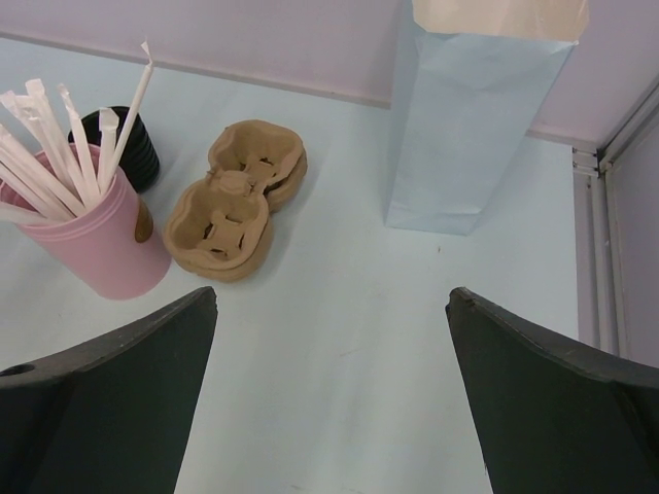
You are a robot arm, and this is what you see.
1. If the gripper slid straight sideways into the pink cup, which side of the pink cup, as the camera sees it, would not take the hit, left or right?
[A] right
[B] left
[B] left
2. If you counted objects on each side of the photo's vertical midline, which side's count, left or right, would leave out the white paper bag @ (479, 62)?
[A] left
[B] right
[A] left
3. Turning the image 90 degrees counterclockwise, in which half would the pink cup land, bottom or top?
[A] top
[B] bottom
[B] bottom
